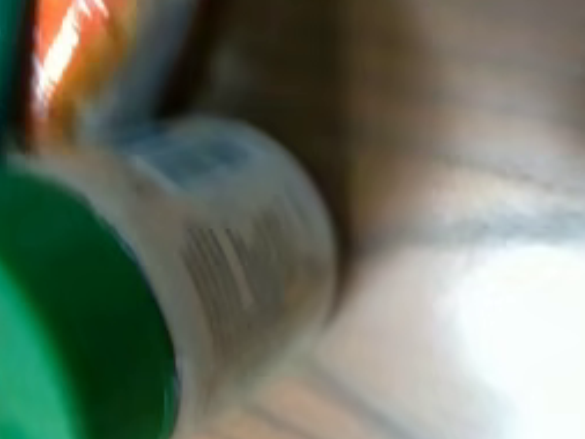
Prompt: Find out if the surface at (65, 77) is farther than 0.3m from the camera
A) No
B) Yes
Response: A

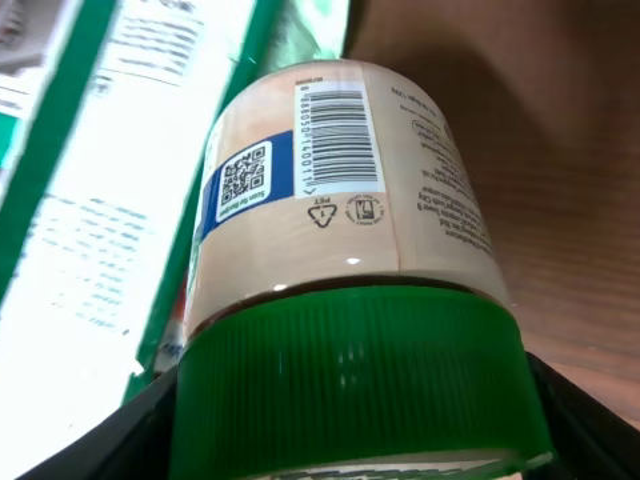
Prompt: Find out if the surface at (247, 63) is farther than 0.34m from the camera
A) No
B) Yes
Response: A

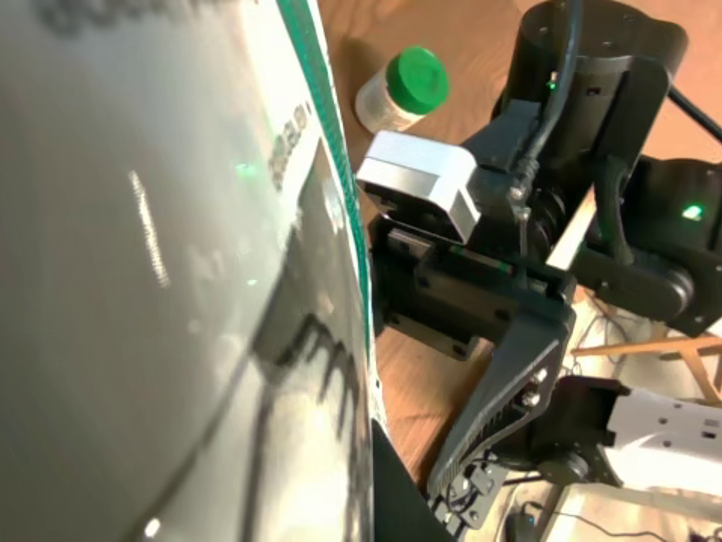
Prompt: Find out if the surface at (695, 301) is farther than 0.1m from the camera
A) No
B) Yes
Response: B

